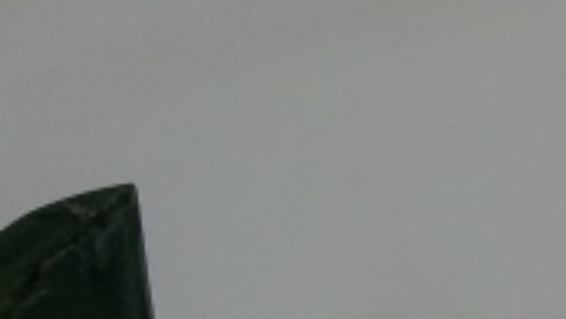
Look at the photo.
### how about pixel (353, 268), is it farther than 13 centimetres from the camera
yes

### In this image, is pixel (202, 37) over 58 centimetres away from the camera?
no

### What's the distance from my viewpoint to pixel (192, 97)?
That's 27.9 centimetres.

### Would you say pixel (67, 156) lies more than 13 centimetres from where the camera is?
yes

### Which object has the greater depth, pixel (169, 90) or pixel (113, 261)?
Pixel (169, 90) is more distant.

